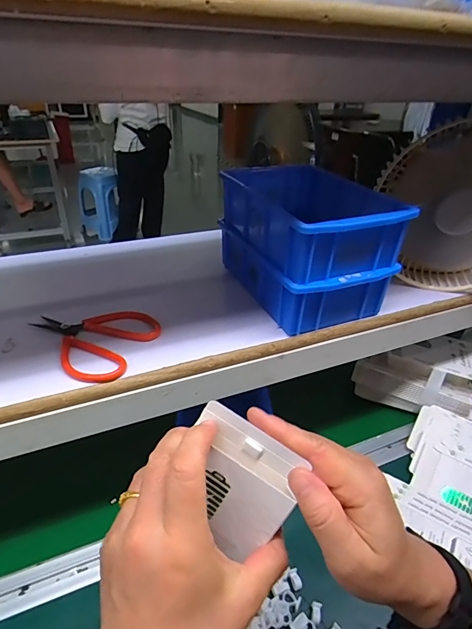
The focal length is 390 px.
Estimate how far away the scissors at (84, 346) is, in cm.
38.7
